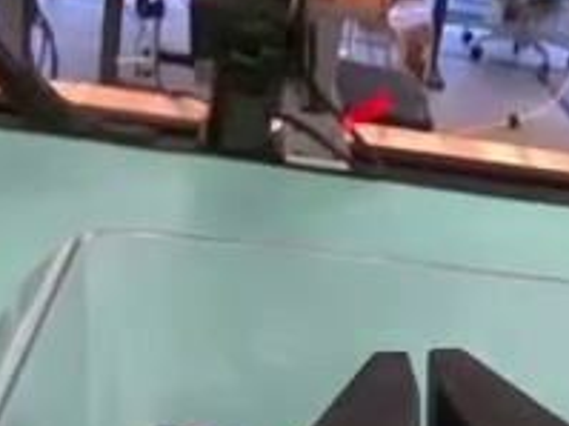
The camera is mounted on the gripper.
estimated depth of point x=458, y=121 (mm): 3367
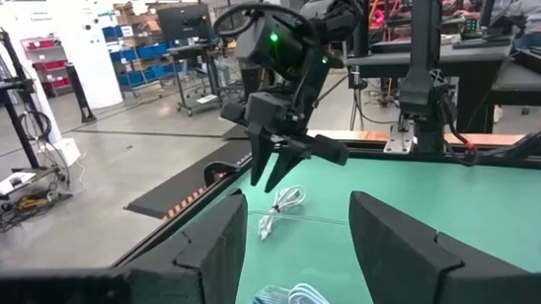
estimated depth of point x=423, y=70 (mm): 558
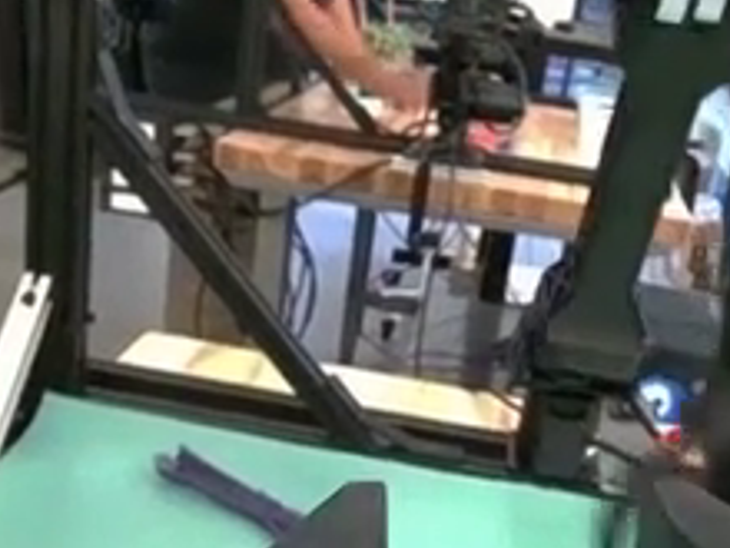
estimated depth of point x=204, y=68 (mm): 1928
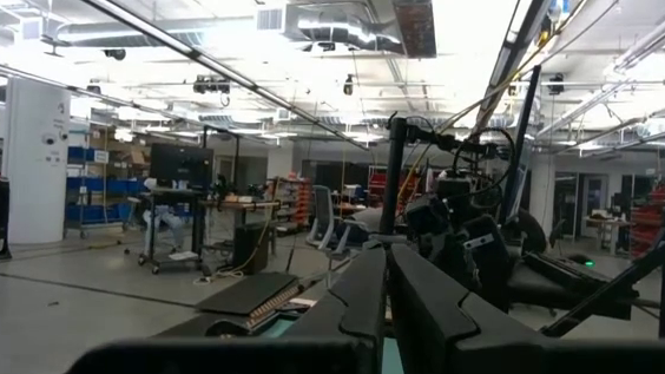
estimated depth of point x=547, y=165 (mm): 4738
